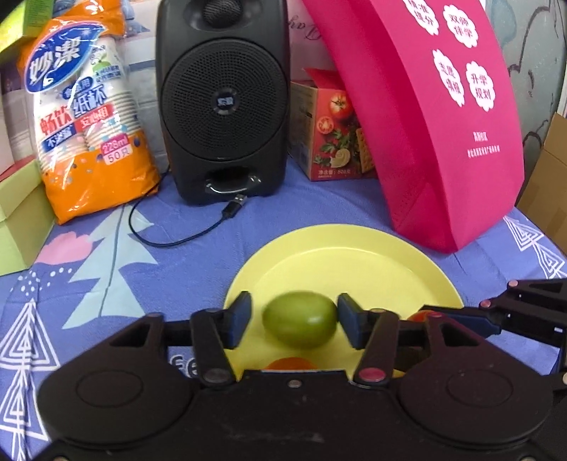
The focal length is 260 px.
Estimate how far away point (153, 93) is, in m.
0.280
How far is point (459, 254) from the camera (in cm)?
24.7
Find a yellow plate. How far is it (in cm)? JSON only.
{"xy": [372, 255], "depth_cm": 23.2}
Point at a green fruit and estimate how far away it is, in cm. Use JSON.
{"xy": [299, 318], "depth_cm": 14.1}
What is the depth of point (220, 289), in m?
0.198
